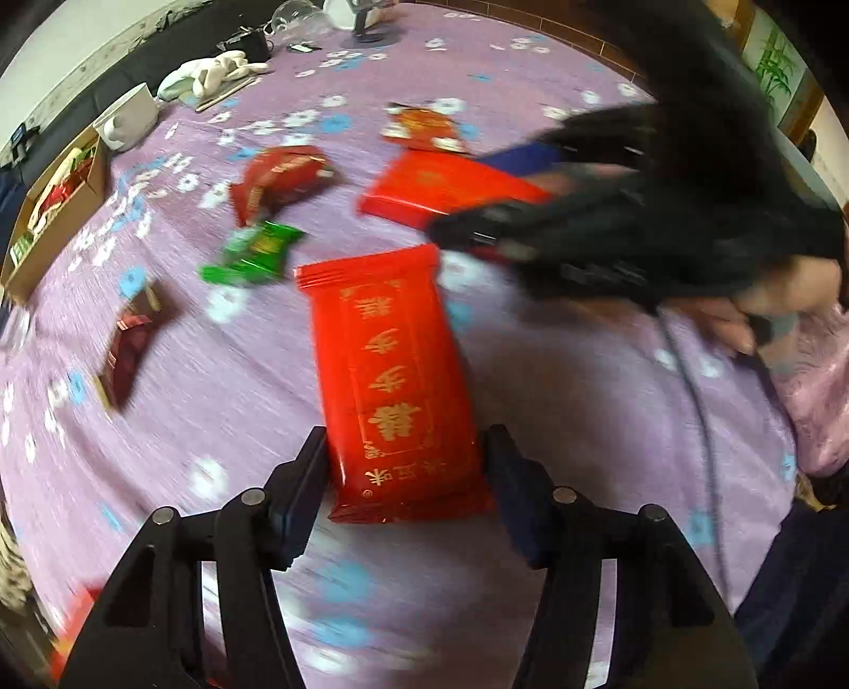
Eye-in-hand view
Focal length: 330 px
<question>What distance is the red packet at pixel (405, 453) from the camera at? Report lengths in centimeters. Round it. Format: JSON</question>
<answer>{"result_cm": 10}</answer>
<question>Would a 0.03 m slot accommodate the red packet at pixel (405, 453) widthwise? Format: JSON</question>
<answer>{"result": false}</answer>
